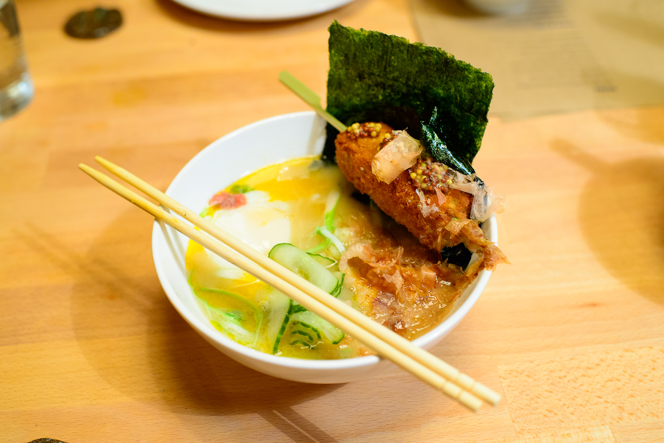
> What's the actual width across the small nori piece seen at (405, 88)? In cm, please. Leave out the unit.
8.7
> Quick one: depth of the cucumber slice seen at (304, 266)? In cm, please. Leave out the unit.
29.9
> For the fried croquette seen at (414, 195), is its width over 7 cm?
No.
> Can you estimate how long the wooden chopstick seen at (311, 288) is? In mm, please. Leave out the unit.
196
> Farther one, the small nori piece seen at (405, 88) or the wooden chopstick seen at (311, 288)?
small nori piece
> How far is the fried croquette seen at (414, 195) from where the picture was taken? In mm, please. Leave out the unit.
303
